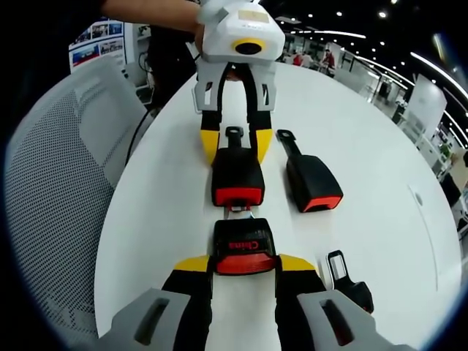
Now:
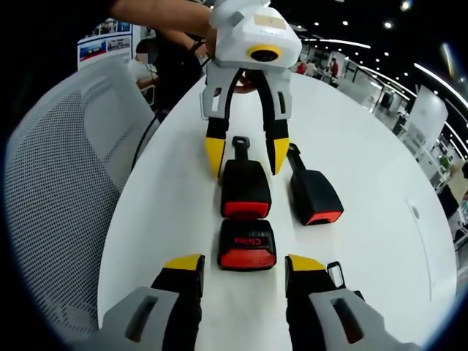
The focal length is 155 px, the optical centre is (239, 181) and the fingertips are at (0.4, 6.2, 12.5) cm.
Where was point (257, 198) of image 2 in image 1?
[250, 184]
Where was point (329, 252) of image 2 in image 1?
[329, 240]
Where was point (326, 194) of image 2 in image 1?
[324, 179]
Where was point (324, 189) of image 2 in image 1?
[321, 174]
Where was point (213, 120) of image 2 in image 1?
[206, 113]
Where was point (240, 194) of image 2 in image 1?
[234, 180]
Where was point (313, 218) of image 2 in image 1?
[311, 204]
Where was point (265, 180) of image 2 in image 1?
[258, 166]
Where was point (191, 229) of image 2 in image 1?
[185, 221]
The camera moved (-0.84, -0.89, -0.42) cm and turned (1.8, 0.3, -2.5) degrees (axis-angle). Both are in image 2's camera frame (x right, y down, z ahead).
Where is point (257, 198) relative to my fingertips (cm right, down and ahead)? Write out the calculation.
Same point in image 1: (250, 184)
Lens distortion: small
Without the rotation = (250, 184) rotated by (-1.8, -0.3, 2.5) degrees = (249, 189)
Shift in y = 189 - 198 = -9 px, too small to triangulate
Estimated depth ~ 15.3 cm
Right of the camera = (x - centre x) * depth / focal length = (257 - 239) * 15.3 / 155 = 1.8 cm
Down from the camera = (y - centre y) * depth / focal length = (198 - 181) * 15.3 / 155 = 1.7 cm
Offset = (right, down, depth) - fingertips = (1.8, 1.7, 15.3) - (0.4, 6.2, 12.5) = (1.4, -4.5, 2.8) cm
Would the fingertips close on that exact spot? no
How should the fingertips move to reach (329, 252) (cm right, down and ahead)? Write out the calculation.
Same point in image 1: (329, 240)
Lens distortion: too large to triangulate
Estimated depth ~ 14.9 cm
Right of the camera ~ 10.8 cm
Down from the camera ~ 8.5 cm
Offset = (right, down, depth) - fingertips = (10.8, 8.5, 14.9) - (0.4, 6.2, 12.5) = (10.4, 2.3, 2.4) cm
Would the fingertips close on that exact spot? no
